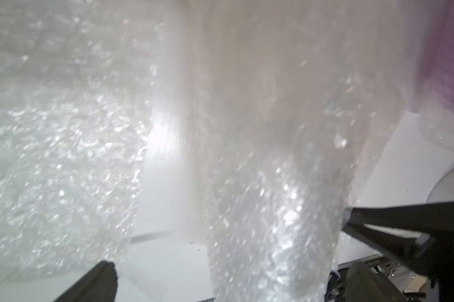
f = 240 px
Q1. Do you know how far the fingertips are from the bubble wrap at pixel (28, 17)?
A1. Around 139 millimetres.

